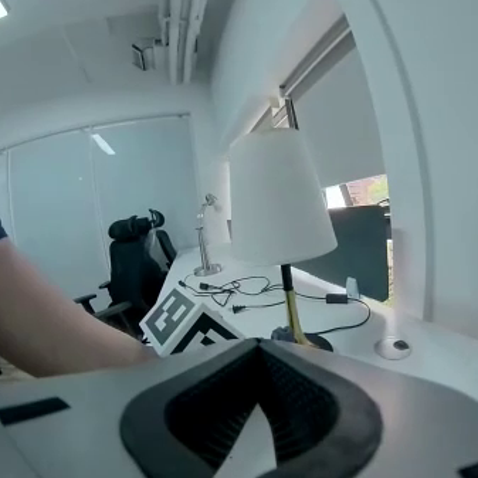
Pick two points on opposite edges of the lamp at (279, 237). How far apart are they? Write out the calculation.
Physical size ≈ 13.7 cm
Opposite edges: (233, 251), (330, 224)
Apparent size = √((330 - 233)² + (251 - 224)²) = 101 px
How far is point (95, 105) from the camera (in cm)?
180.6
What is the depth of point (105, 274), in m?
2.03
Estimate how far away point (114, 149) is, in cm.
195.7
